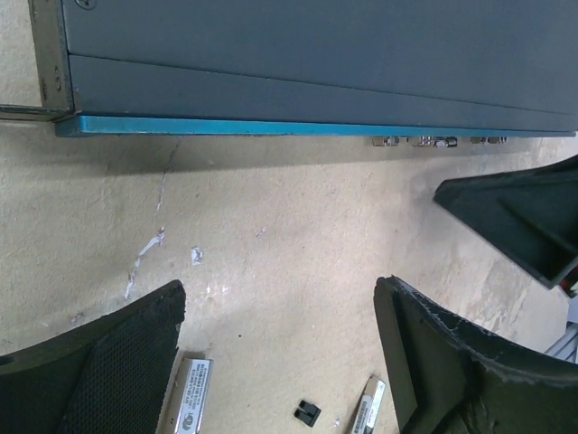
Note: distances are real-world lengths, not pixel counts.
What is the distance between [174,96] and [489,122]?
0.216m

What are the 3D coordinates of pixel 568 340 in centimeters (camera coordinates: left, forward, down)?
(-45.5, 60.2, 20.1)

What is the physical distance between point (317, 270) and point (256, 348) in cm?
5.7

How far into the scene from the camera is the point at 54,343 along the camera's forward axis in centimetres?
8.8

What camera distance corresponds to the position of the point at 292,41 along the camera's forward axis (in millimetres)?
147

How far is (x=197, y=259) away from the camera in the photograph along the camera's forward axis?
7.20 inches

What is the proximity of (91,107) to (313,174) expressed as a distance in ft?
0.431

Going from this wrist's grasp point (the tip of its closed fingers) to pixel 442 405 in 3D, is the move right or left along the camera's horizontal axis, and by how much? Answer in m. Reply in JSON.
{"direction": "right", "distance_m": 0.039}

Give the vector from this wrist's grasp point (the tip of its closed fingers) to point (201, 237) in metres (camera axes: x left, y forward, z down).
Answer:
(0.040, 0.035, -0.016)

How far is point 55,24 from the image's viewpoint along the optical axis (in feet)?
0.339

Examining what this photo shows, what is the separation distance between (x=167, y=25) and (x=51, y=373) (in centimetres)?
9.8

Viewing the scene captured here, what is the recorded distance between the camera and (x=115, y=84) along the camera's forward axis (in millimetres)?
111

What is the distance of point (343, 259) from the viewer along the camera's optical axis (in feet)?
0.809

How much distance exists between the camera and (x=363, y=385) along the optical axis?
0.911 feet

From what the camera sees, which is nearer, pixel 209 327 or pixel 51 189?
pixel 51 189

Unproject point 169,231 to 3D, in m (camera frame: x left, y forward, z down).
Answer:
(0.052, 0.173, 0.006)

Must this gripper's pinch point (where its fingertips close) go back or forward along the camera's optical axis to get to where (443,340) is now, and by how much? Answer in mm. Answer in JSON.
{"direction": "back", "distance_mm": 55}

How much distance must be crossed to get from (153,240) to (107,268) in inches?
0.83

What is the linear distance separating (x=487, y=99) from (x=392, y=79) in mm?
101

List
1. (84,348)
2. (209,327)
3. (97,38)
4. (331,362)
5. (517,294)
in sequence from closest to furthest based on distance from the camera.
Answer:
(84,348) → (97,38) → (209,327) → (331,362) → (517,294)

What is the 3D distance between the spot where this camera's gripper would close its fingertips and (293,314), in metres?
0.083

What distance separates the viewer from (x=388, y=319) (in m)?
0.141

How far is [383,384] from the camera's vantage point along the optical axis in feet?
0.924

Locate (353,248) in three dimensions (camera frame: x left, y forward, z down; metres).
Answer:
(-0.042, 0.251, 0.020)

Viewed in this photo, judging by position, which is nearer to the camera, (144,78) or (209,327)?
(144,78)

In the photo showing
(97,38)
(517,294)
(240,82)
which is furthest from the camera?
(517,294)

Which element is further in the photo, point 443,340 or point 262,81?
point 262,81
